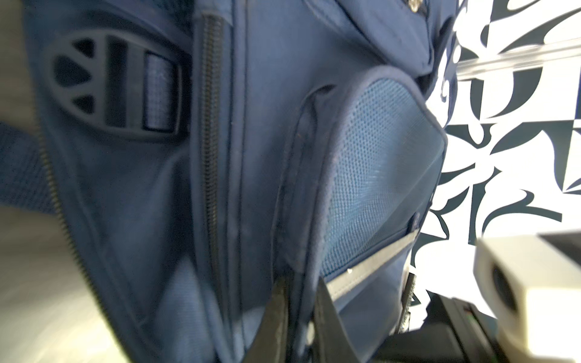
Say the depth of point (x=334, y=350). 60 mm
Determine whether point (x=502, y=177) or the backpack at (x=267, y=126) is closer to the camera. The backpack at (x=267, y=126)
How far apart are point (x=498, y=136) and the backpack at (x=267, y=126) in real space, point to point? 763 mm
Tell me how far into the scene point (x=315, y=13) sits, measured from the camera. 86 mm
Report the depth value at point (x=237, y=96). 72 mm
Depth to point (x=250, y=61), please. 72 mm
